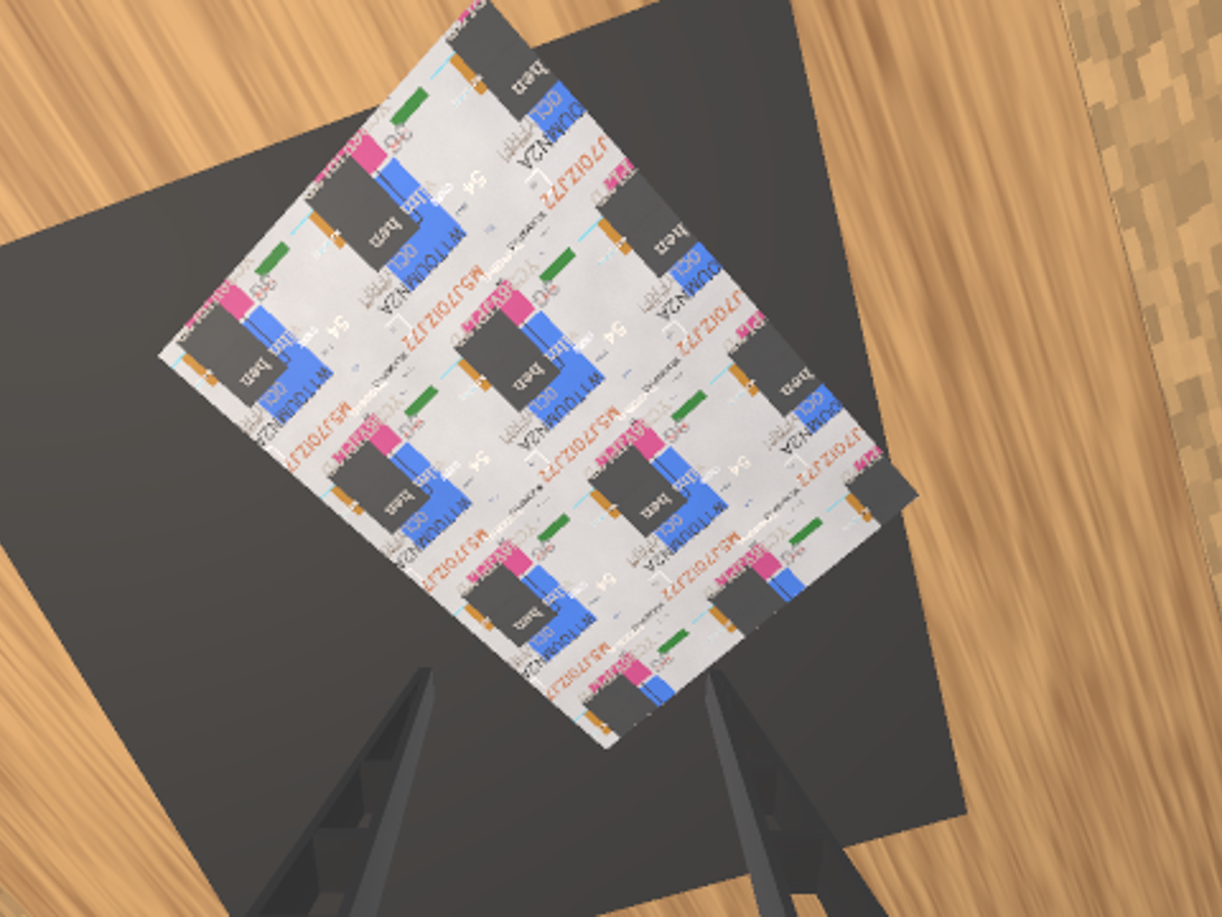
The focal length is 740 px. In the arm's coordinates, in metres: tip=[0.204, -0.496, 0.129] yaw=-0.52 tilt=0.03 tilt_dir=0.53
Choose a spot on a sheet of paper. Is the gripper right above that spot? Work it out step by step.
Sheet of paper: pixel (538, 388)
Where the gripper would land: (566, 435)
Gap right in the picture: about -0.013 m
Gap up in the picture: about 0.023 m
Picture right, in the arm's axes = (cos(yaw), sin(yaw)) = (cos(-0.52), sin(-0.52)) = (0.868, -0.497)
Picture up, in the arm's axes = (-sin(yaw), cos(yaw)) = (0.497, 0.868)
Move = gap right * picture right + gap up * picture up = -0.013 * (0.868, -0.497) + 0.023 * (0.497, 0.868) = (0.000, 0.026) m
New position = tip + move = (0.204, -0.496) + (0.000, 0.026) = (0.204, -0.470) m
Distance to move = sqrt(0.000^2 + 0.026^2) = 0.026 m
Lined up (within 0.02 m)? 0.026 >= 0.02, so no
